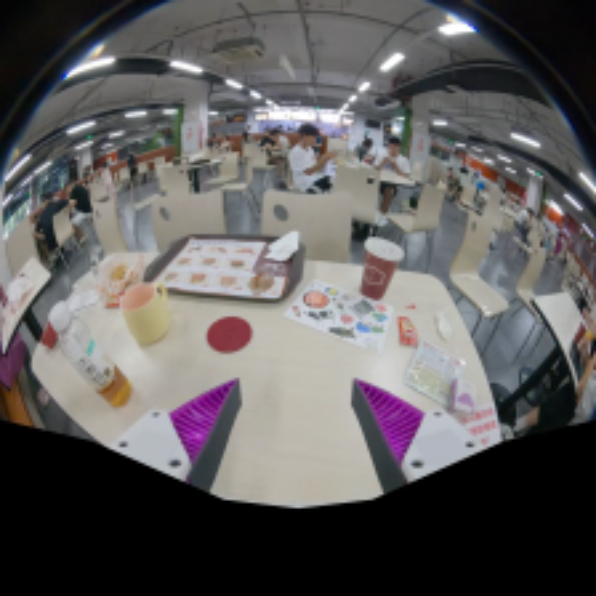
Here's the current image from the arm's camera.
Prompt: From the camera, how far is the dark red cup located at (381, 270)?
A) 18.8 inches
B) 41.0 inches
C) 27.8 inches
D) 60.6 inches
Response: A

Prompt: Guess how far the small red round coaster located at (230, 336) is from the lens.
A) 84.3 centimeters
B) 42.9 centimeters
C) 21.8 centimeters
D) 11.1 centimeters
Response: B

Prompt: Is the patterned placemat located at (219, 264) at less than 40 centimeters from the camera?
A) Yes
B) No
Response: B

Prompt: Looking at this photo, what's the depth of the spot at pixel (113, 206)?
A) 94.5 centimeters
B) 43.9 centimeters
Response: A

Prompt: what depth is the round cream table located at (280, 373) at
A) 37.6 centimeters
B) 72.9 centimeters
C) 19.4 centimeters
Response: A

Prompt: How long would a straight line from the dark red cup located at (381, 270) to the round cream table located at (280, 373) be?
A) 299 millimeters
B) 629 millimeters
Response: A

